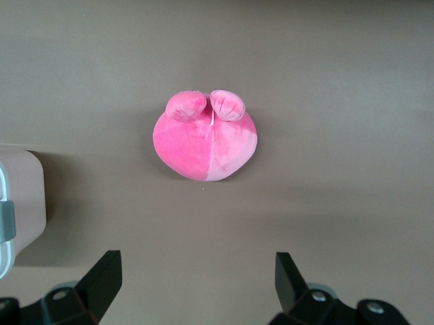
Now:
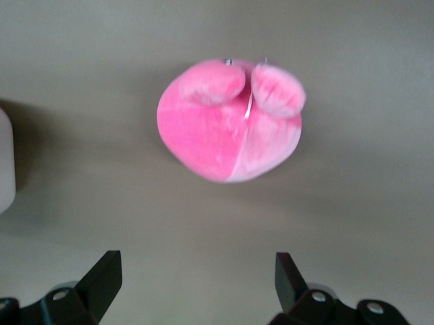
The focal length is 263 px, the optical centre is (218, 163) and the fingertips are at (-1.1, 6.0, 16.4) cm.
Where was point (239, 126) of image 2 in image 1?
[208, 131]
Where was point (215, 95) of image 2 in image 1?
[188, 110]
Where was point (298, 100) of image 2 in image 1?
[239, 106]
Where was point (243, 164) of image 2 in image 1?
[216, 159]
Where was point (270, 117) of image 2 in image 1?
[228, 123]
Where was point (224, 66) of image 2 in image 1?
[191, 92]
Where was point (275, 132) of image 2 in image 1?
[234, 133]
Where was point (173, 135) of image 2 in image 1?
[165, 148]
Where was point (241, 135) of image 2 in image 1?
[210, 137]
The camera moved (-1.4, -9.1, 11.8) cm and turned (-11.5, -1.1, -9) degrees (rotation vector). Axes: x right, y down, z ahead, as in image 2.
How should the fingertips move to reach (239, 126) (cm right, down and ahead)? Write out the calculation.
Match in image 1: (208, 131)
Lens distortion: small
Corrected for the turn = (208, 131) rotated by (11.5, 1.1, 9) degrees = (222, 75)
Disparity in y = 75 − 126 = -51 px
Pixels from centre = 75 − 163 = -88 px
Depth = (focal length × move down − pixels from centre × move ahead) ÷ disparity = (263 × (-9.1) − (-88) × 11.8) ÷ (-51) = (-2393.3 − (-1038.4)) ÷ (-51) = -1354.9 ÷ (-51) = 26.6 cm
Right of the camera = (x − centre x) × depth ÷ focal length = (239 − 218) × 26.6 ÷ 263 = 2.1 cm
Down from the camera = (y − centre y) × depth ÷ focal length = (126 − 163) × 26.6 ÷ 263 = -3.7 cm
Offset = (right, down, depth) − fingertips = (2.1, -3.7, 26.6) − (-1.1, 6.0, 16.4) = (3.2, -9.7, 10.2) cm
Between the fingers? no
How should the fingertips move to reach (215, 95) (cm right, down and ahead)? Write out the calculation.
Match in image 1: (188, 110)
Lens distortion: small
Corrected for the turn = (188, 110) rotated by (11.5, 1.1, 9) degrees = (205, 48)
Disparity in y = 48 − 95 = -47 px
Pixels from centre = 48 − 163 = -115 px
Depth = (focal length × move down − pixels from centre × move ahead) ÷ disparity = (263 × (-9.1) − (-115) × 11.8) ÷ (-47) = (-2393.3 − (-1357)) ÷ (-47) = -1036.3 ÷ (-47) = 22.0 cm
Right of the camera = (x − centre x) × depth ÷ focal length = (215 − 218) × 22.0 ÷ 263 = -0.3 cm
Down from the camera = (y − centre y) × depth ÷ focal length = (95 − 163) × 22.0 ÷ 263 = -5.7 cm
Offset = (right, down, depth) − fingertips = (-0.3, -5.7, 22.0) − (-1.1, 6.0, 16.4) = (0.8, -11.7, 5.6) cm
Between the fingers? no
